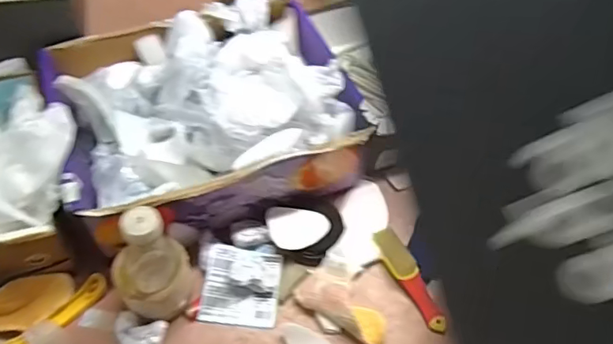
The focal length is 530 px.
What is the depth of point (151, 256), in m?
0.59
